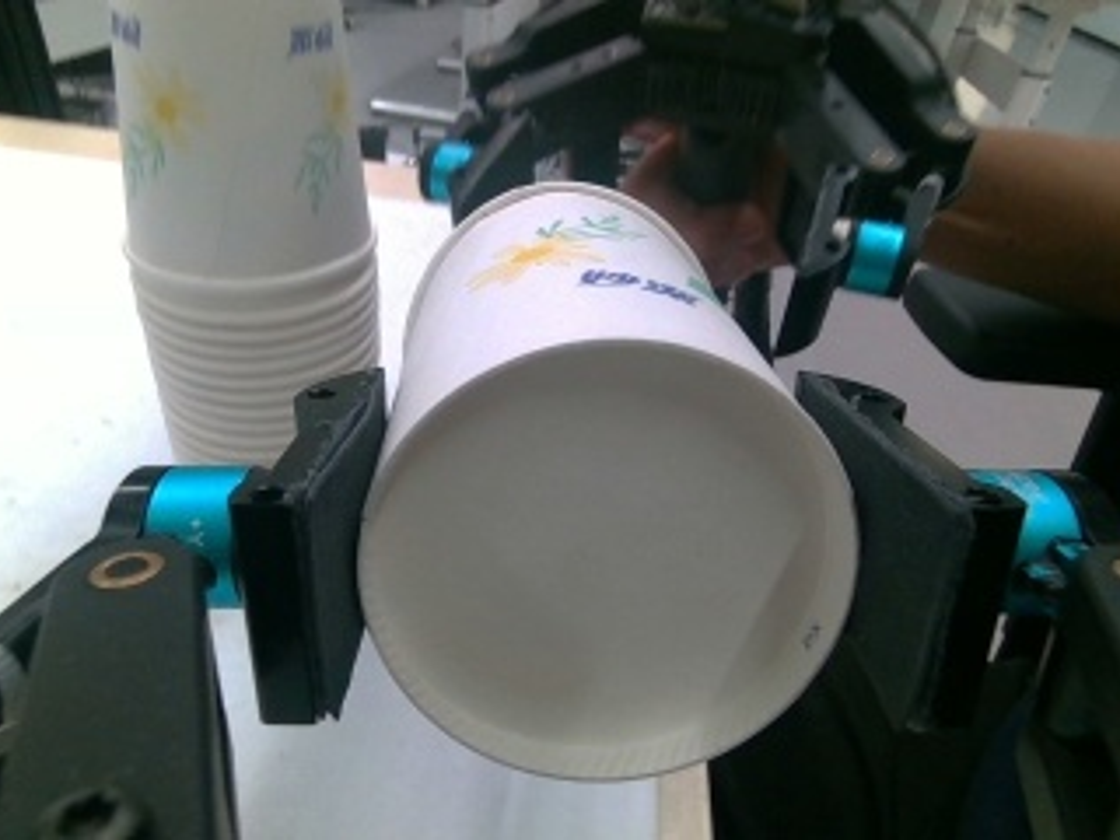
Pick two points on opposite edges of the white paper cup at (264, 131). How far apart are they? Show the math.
Actual size ≈ 5.8 cm
Edge pixels: (123, 143), (353, 124)
Apparent size = sqrt((353 - 123)^2 + (143 - 124)^2) = 231 px
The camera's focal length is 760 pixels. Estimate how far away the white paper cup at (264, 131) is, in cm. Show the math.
Depth = focal length * actual size / apparent size = 760 * 5.8 / 231 = 19.1 cm
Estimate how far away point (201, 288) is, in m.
0.204
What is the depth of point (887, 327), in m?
1.595
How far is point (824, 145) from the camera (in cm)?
17.9
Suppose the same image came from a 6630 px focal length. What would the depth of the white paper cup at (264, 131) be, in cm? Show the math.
Depth = focal length * actual size / apparent size = 6630 * 5.8 / 231 = 166.5 cm
